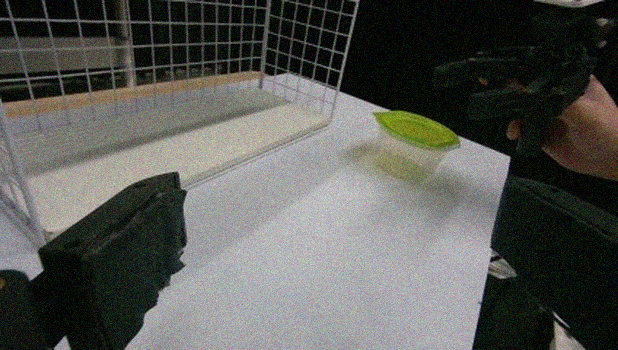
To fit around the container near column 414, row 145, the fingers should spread 102 millimeters.
